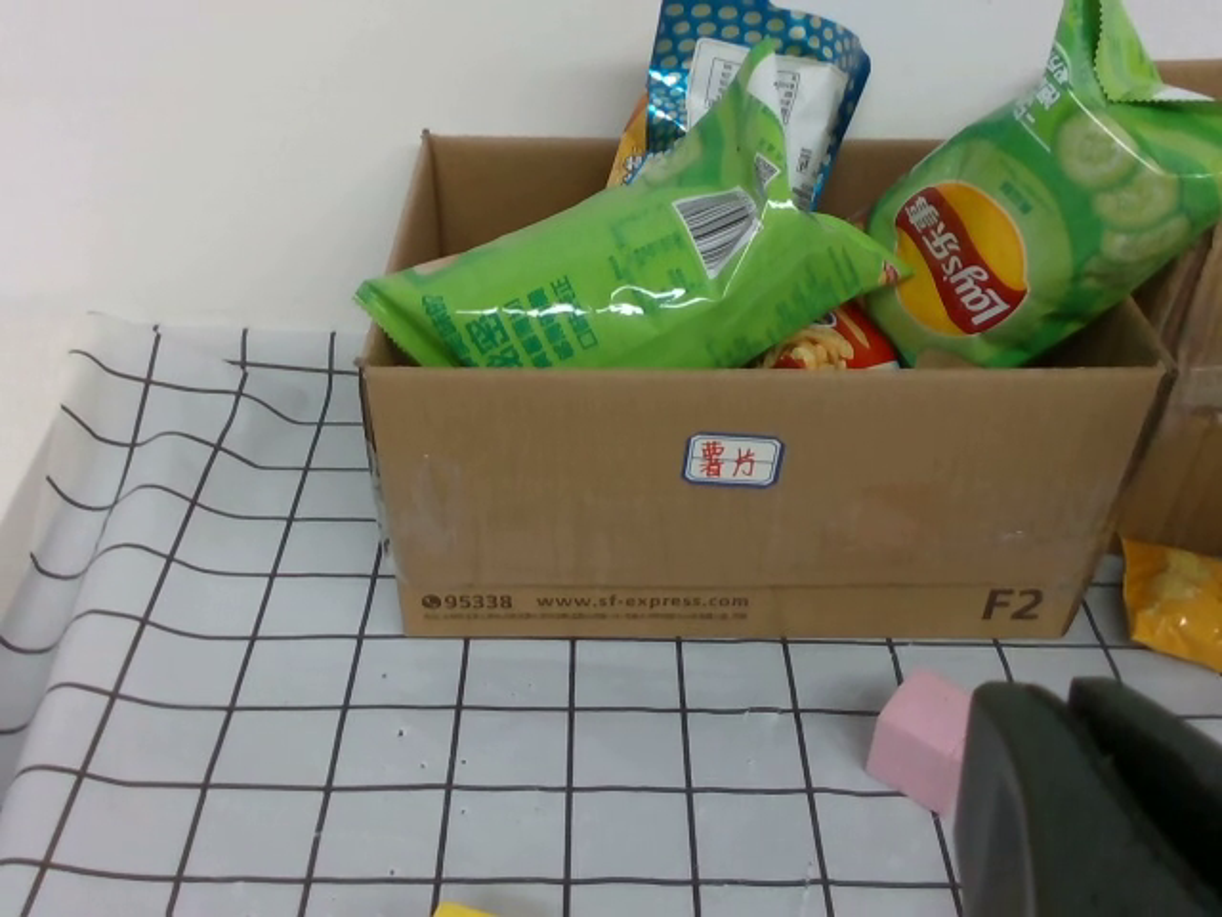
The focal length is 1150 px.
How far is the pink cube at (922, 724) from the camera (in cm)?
45.6
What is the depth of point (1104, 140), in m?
0.423
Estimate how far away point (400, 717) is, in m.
0.497
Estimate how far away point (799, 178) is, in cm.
53.7
